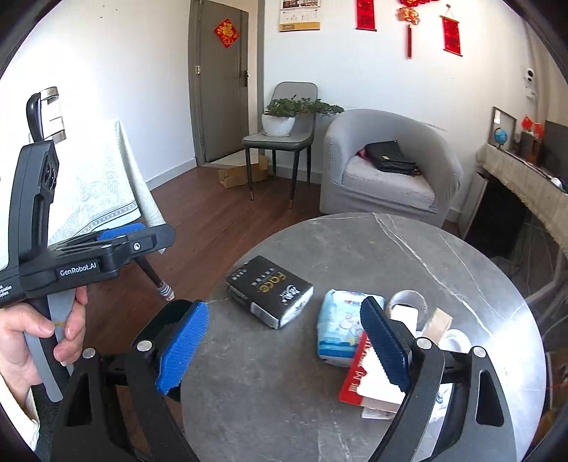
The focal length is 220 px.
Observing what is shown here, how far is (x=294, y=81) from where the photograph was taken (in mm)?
1309

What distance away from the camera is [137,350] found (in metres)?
0.063

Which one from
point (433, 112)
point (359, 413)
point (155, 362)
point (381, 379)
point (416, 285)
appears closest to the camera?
point (155, 362)

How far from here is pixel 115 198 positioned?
1.430 feet

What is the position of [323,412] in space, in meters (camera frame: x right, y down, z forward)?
(0.031, 0.134, 0.128)

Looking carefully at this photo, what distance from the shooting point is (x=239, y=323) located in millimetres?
196

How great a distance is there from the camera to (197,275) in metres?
0.938

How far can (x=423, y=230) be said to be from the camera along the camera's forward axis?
327 millimetres

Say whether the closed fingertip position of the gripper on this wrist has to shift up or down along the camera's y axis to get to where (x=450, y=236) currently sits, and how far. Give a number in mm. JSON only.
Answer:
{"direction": "up", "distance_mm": 42}

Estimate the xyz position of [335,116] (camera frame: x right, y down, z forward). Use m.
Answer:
(0.361, -0.856, 1.309)

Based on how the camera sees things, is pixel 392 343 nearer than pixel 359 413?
Yes

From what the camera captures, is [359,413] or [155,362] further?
[359,413]

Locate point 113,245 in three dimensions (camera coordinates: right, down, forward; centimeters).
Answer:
(-10.6, 0.4, 10.6)

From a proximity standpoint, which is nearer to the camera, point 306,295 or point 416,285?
point 306,295

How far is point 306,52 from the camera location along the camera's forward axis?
1142mm

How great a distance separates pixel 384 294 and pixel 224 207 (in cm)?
134.1

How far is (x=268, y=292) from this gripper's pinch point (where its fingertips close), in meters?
0.071

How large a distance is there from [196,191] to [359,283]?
1702 mm

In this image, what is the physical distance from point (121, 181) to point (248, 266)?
470mm

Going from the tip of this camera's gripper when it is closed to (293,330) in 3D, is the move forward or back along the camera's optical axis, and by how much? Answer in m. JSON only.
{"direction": "forward", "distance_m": 0.062}

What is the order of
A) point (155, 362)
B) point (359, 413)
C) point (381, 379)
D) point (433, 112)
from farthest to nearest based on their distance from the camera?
point (433, 112) > point (359, 413) > point (381, 379) > point (155, 362)

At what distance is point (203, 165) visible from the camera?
7.272 feet

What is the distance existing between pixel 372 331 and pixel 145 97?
215.2 cm

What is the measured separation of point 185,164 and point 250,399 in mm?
2353

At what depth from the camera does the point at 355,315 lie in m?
0.179

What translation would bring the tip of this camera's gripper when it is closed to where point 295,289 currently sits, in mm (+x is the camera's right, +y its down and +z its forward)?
(10, 10, 72)

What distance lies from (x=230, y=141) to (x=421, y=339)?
9.088ft
